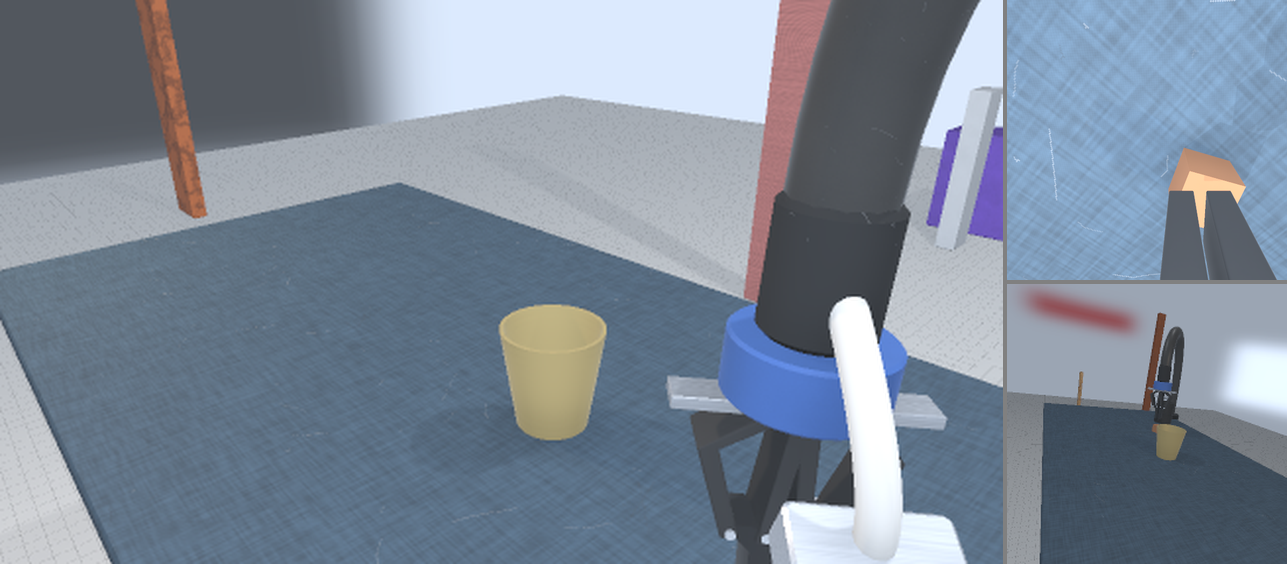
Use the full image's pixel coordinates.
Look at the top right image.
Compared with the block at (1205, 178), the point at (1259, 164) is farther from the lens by 2.5 cm.
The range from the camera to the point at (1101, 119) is 12.3 cm.
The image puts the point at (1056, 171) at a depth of 13.4 cm.
